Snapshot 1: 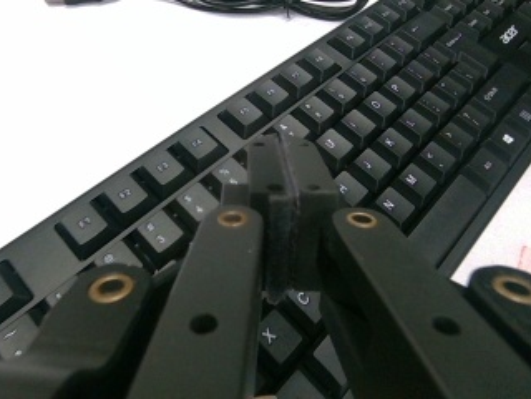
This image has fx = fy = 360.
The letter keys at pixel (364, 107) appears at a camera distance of eighteen centimetres.
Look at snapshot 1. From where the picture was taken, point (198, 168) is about fifteen centimetres away.
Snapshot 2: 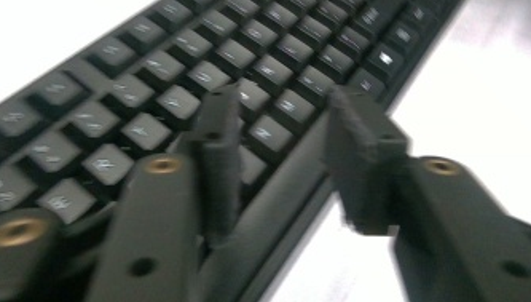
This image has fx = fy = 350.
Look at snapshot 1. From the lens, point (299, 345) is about twelve centimetres away.
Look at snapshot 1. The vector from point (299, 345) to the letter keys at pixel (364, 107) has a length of twelve centimetres.
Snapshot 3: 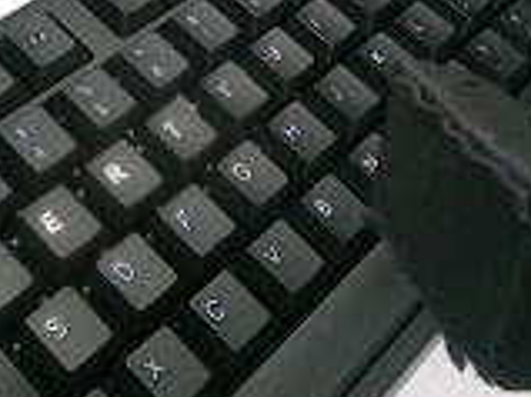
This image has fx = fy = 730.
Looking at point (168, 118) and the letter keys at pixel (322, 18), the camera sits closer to point (168, 118).
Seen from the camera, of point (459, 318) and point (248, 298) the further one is point (248, 298).
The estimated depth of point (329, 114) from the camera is nineteen centimetres.
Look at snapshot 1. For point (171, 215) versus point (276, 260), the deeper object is point (171, 215).
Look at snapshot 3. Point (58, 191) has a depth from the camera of fifteen centimetres.
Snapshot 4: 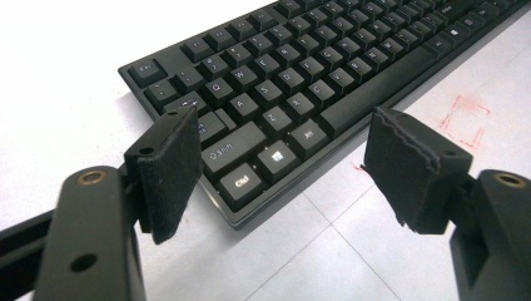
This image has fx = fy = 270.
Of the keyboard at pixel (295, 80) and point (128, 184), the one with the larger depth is the keyboard at pixel (295, 80).
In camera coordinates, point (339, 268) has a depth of fourteen centimetres.
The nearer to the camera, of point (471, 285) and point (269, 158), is point (471, 285).
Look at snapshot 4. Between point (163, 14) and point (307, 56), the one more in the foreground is point (307, 56).
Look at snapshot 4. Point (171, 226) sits eight centimetres from the camera.
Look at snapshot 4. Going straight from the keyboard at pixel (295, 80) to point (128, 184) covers thirteen centimetres.
